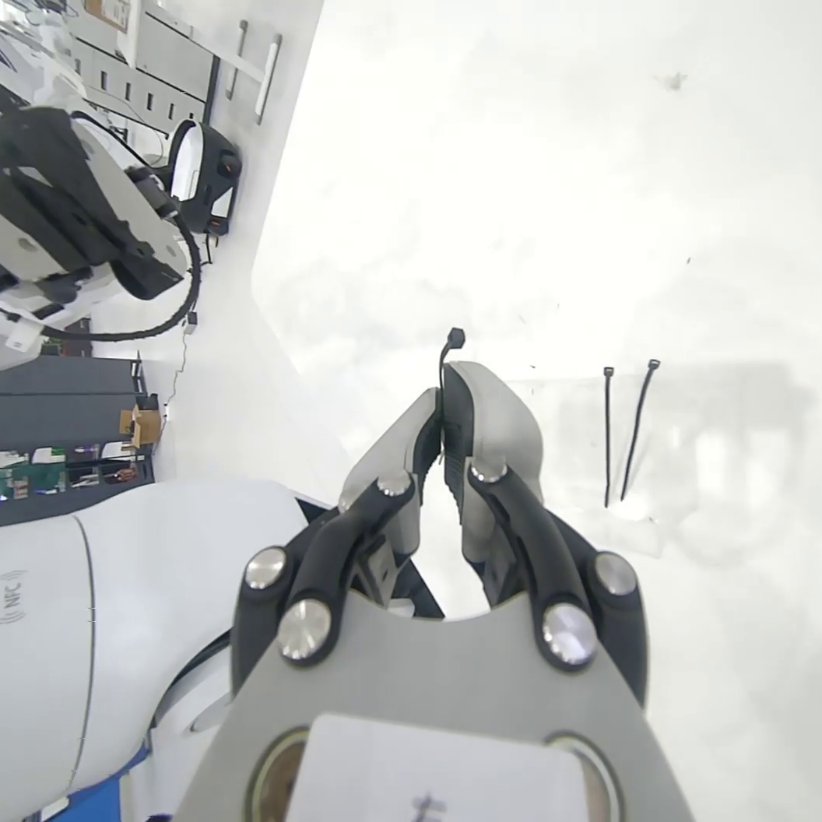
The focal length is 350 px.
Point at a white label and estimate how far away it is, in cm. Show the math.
Position in the image: (427, 770)
Edge pixels: (299, 769), (585, 769)
Apparent size = 585 - 299 = 286 px
True size ≈ 3.8 cm
Depth = focal length × true size / apparent size = 350 × 3.8 / 286 = 4.7 cm
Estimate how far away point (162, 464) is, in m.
3.871
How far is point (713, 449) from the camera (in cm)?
18.6
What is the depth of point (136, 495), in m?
0.351
